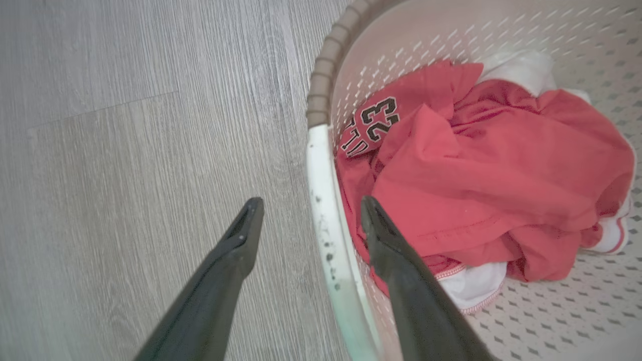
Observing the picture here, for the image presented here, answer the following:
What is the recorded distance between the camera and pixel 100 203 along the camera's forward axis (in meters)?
0.260

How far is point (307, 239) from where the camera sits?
257mm

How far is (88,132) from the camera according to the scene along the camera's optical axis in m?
0.264

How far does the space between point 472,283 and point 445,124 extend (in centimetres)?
13.8

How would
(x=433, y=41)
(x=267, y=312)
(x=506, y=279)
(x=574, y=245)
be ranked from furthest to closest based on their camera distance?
(x=267, y=312) > (x=506, y=279) > (x=574, y=245) > (x=433, y=41)

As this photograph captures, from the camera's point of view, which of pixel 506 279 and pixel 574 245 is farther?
pixel 506 279

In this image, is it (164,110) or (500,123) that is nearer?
(500,123)

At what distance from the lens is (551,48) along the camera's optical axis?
192mm

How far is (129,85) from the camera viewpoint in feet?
0.868

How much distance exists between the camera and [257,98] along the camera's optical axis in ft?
0.867

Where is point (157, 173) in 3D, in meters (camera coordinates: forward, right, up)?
(0.261, -0.174, -0.002)

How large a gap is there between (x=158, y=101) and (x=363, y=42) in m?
0.242

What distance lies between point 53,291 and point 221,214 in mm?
217

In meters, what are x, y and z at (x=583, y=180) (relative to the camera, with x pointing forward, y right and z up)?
(0.191, 0.218, -0.008)

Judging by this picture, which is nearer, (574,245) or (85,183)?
(574,245)

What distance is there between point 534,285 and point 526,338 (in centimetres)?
6.7

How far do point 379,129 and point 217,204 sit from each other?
182mm

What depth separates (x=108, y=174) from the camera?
262mm

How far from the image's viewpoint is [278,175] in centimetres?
26.0

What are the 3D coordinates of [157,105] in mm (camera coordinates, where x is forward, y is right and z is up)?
(264, -177, 72)

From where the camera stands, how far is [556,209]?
0.559 ft

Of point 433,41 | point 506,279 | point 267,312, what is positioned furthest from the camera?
point 267,312

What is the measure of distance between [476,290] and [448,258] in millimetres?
36
